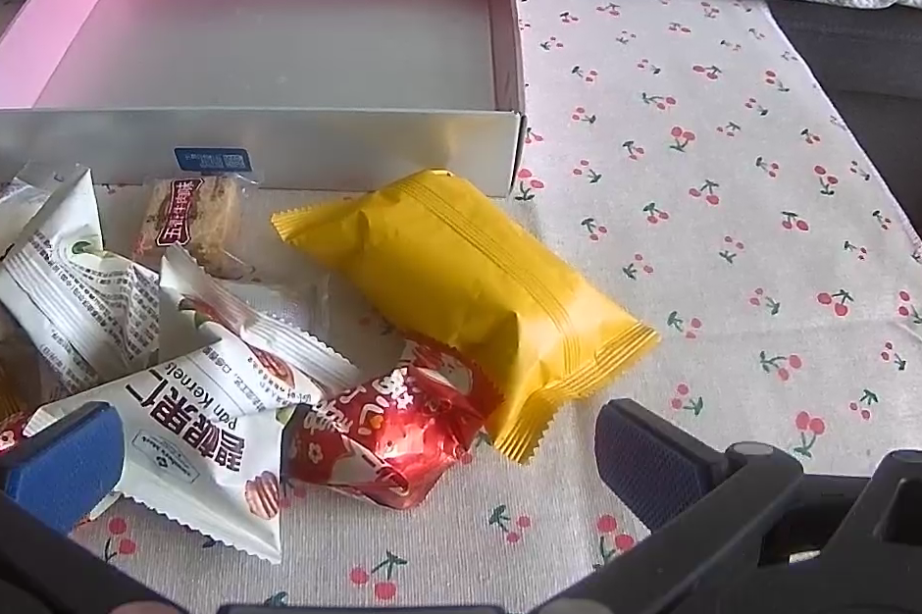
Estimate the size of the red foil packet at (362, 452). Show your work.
Physical span ~ 5.7 cm
Opposite edges: (294, 478), (478, 409)
Span in the image = sqrt((478 - 294)**2 + (478 - 409)**2) = 197 px
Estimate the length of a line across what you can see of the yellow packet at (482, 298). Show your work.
Physical span ~ 9.6 cm
Opposite edges: (374, 192), (582, 396)
Span in the image = sqrt((582 - 374)**2 + (396 - 192)**2) = 291 px
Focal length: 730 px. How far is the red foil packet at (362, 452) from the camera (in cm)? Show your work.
Depth = focal length * physical span / span in the image = 730 * 5.7 / 197 = 21.1 cm
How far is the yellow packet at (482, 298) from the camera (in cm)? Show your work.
Depth = focal length * physical span / span in the image = 730 * 9.6 / 291 = 24.1 cm
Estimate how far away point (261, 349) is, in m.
0.209
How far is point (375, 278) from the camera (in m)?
0.243
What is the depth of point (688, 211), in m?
0.293
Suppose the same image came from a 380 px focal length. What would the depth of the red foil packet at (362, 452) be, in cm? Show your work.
Depth = focal length * physical span / span in the image = 380 * 5.7 / 197 = 11.0 cm
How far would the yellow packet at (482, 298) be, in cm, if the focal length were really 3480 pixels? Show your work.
Depth = focal length * physical span / span in the image = 3480 * 9.6 / 291 = 114.8 cm
